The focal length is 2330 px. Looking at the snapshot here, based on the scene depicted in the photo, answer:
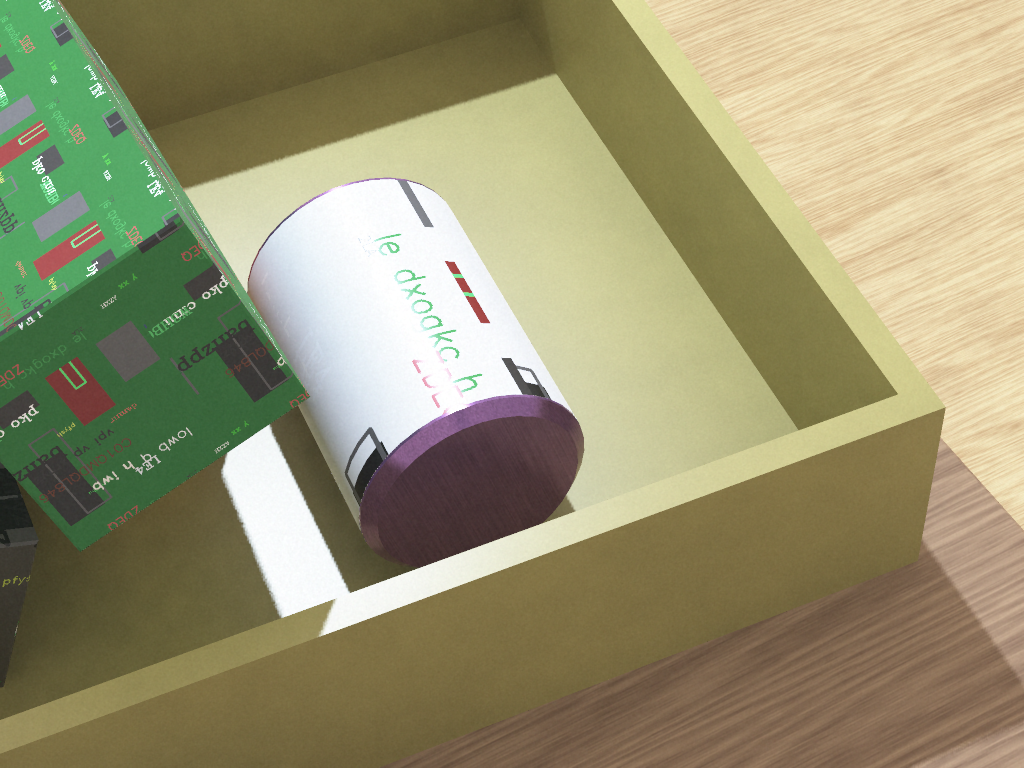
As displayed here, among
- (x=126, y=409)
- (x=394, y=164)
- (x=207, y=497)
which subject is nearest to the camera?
(x=126, y=409)

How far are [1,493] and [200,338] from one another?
0.341ft

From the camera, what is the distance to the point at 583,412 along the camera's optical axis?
2.545 feet

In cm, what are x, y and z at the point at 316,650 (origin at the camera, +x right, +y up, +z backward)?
(-5.3, -7.3, -63.6)

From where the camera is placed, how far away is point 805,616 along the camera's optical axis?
2.374 ft

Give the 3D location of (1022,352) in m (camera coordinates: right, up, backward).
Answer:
(0.388, 0.024, -1.776)

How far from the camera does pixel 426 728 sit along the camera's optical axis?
68.7cm

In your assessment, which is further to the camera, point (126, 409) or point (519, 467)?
point (519, 467)

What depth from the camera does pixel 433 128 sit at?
2.847 ft

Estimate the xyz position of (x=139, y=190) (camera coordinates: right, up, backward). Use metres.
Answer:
(-0.097, 0.050, -0.605)

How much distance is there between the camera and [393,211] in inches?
29.01

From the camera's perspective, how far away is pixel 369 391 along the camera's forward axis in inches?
27.41

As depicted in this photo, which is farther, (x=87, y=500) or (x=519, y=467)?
(x=519, y=467)

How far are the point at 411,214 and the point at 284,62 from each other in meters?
0.16

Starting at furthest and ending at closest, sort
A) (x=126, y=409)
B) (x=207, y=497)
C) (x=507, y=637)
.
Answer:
(x=207, y=497) > (x=507, y=637) > (x=126, y=409)

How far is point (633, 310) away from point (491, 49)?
0.15 metres

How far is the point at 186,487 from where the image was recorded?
2.489 feet

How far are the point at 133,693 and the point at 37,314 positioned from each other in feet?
0.35

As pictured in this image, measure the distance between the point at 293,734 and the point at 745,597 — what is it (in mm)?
145

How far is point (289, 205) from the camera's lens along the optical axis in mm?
843

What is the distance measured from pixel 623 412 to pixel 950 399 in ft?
3.33

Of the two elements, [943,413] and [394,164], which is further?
[394,164]

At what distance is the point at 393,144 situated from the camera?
0.86m
